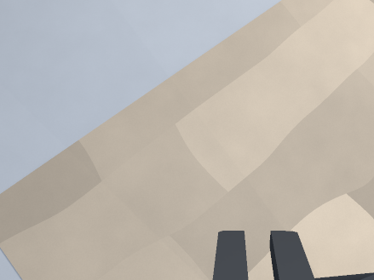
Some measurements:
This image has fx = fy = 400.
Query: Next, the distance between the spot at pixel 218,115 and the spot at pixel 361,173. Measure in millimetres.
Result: 105 millimetres
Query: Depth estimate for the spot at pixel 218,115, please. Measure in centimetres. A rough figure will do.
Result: 27 centimetres
